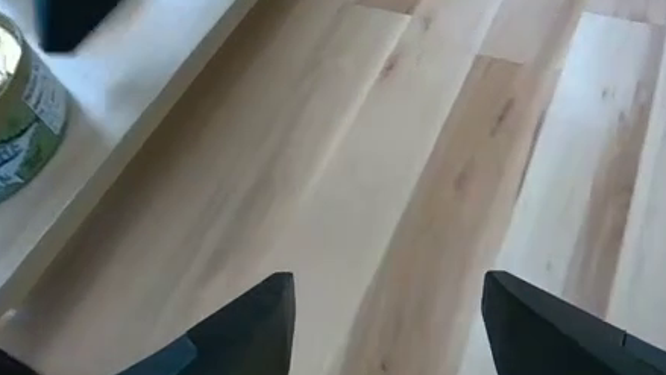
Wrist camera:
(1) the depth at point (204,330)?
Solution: I'd say 0.075m.
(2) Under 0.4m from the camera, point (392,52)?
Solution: yes
